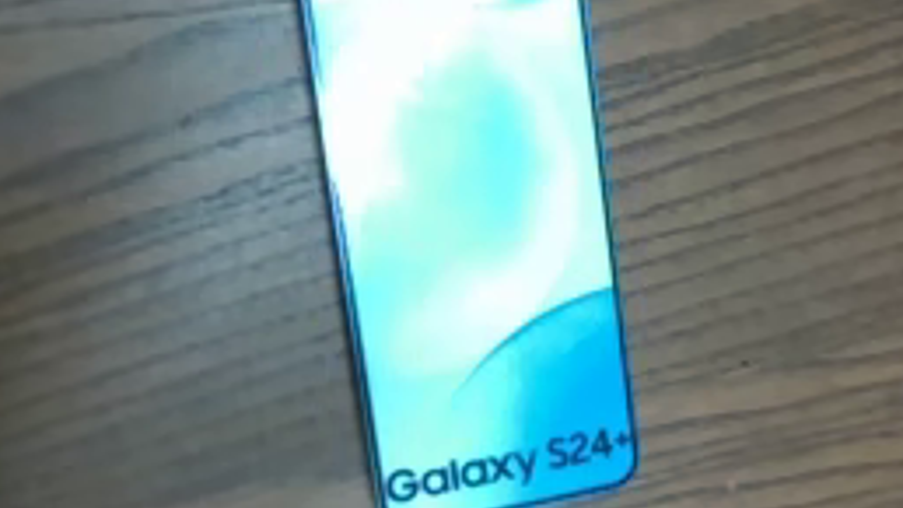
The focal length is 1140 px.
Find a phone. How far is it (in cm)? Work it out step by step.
Position in the image: (446, 19)
Endpoints: (337, 237), (607, 200)
Apparent span = √((607 - 337)² + (237 - 200)²) = 273 px
Physical span ≈ 7.5 cm
Depth = focal length · physical span / apparent span = 1140 · 7.5 / 273 = 31.3 cm
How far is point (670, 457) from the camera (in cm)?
33.9
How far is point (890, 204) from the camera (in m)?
0.355
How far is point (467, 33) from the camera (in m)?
0.299
